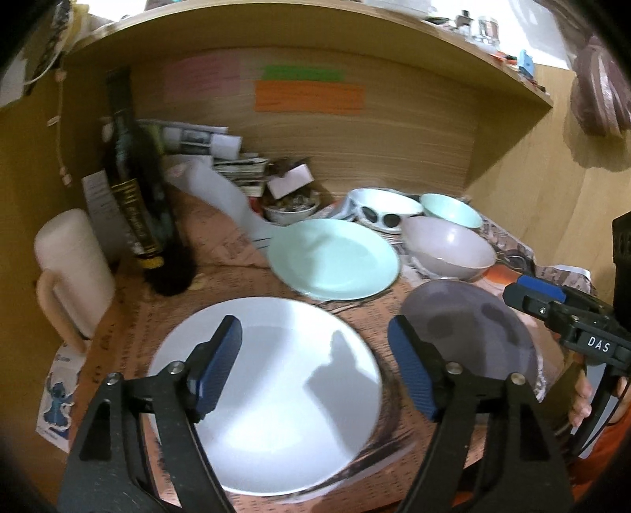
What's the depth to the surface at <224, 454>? ~12.8 cm
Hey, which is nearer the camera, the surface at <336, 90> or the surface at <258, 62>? the surface at <258, 62>
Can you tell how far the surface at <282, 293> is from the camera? ~29.3 cm
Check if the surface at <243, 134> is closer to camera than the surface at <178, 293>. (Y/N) N
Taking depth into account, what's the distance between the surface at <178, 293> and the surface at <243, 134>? ~29.7 cm
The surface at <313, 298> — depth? ~28.4 cm
